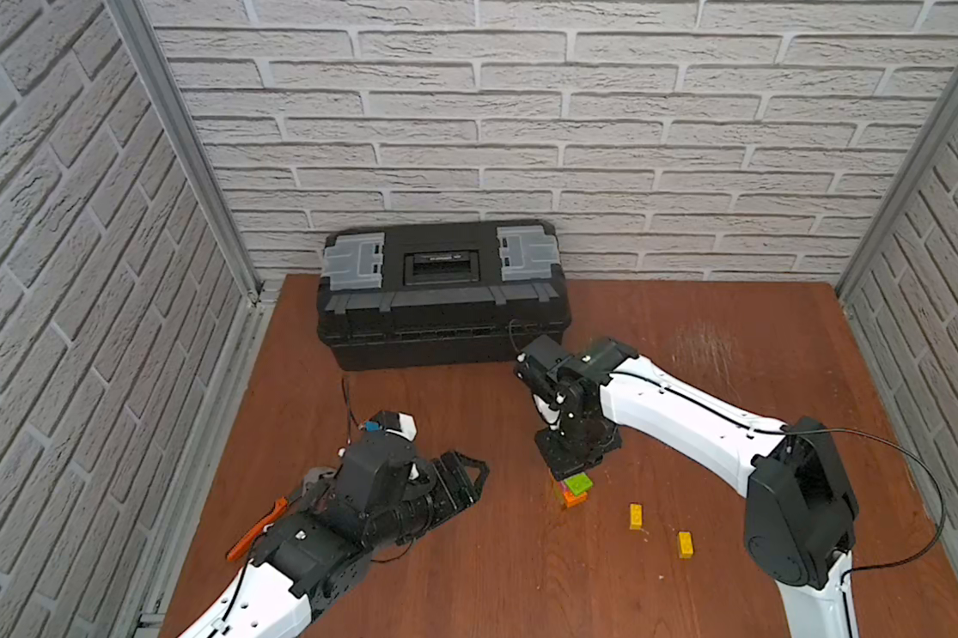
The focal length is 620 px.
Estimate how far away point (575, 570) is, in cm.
88.3
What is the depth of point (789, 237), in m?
1.18
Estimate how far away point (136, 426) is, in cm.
90.3
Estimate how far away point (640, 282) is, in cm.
123.7
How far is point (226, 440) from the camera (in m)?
1.01
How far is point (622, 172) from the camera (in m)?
1.07
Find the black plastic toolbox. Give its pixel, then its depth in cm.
(490, 292), 98.6 cm
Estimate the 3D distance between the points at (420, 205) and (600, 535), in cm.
64.4
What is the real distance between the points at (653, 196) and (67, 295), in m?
0.89
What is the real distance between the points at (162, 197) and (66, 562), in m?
0.53
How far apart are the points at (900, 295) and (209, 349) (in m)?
1.23
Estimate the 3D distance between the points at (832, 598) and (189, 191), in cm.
108.5
